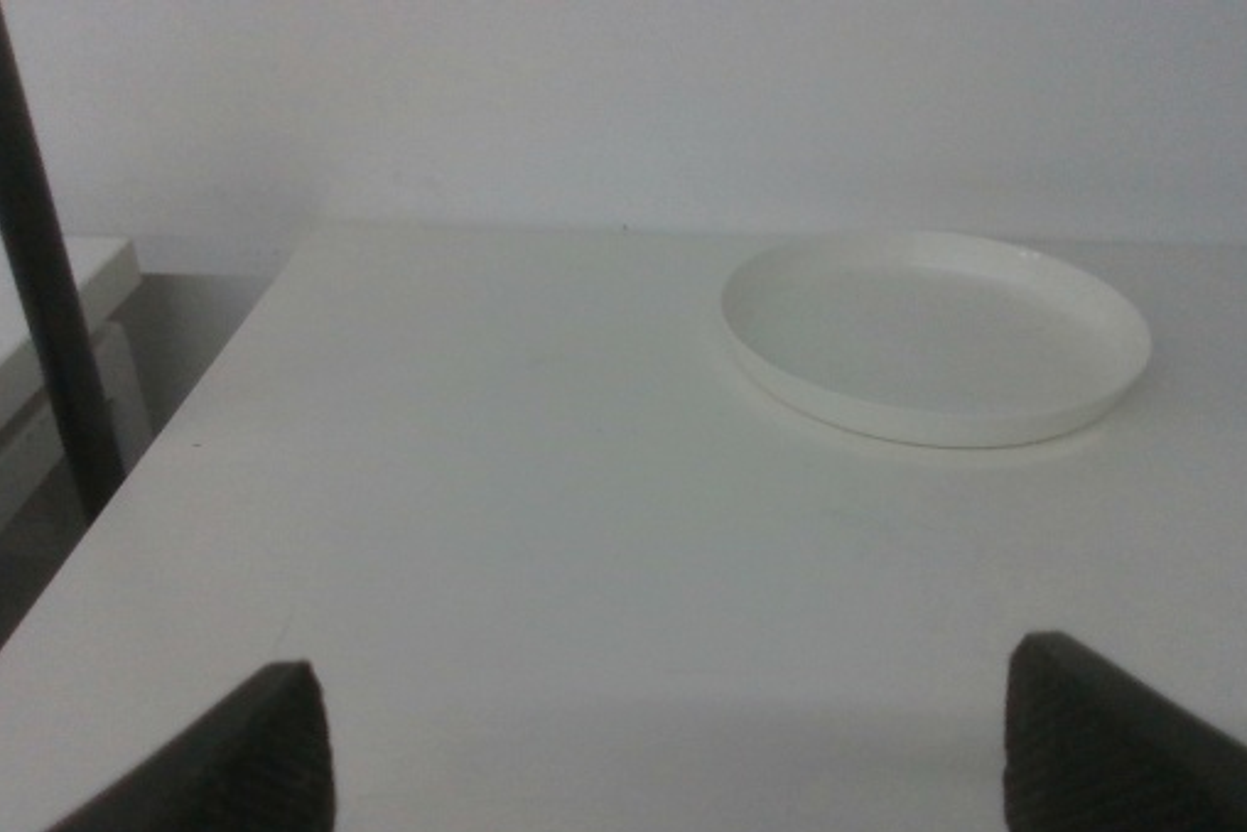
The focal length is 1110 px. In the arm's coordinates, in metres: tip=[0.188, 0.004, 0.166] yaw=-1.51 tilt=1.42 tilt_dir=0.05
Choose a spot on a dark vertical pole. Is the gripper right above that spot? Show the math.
Dark vertical pole: at (28, 246)
Where the gripper would land: below the image
Offset right in the image ~ -0.210 m
Offset up in the image ~ 0.282 m
Image right, in the arm's axes = (cos(yaw), sin(yaw)) = (cos(-1.51), sin(-1.51)) = (0.061, -0.998)
Image up, in the arm's axes = (-sin(yaw), cos(yaw)) = (0.998, 0.061)
Move = offset right * image right + offset up * image up = -0.210 * (0.061, -0.998) + 0.282 * (0.998, 0.061) = (0.269, 0.227) m
Target = tip + move = (0.188, 0.004) + (0.269, 0.227) = (0.457, 0.231) m
Length of the move = sqrt(0.269**2 + 0.227**2) = 0.352 m
Lined up (within 0.02 m)? 0.352 >= 0.02, so no
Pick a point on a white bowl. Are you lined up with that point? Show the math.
White bowl: at (934, 332)
Where the gripper would land: below the image
Offset right in the image ~ 0.137 m
Offset up in the image ~ 0.381 m
Image right, in the arm's axes = (cos(yaw), sin(yaw)) = (cos(-1.51), sin(-1.51)) = (0.061, -0.998)
Image up, in the arm's axes = (-sin(yaw), cos(yaw)) = (0.998, 0.061)
Move = offset right * image right + offset up * image up = 0.137 * (0.061, -0.998) + 0.381 * (0.998, 0.061) = (0.389, -0.113) m
Target = tip + move = (0.188, 0.004) + (0.389, -0.113) = (0.577, -0.109) m
Length of the move = sqrt(0.389**2 + (-0.113)**2) = 0.405 m
Lined up (within 0.02 m)? 0.405 >= 0.02, so no
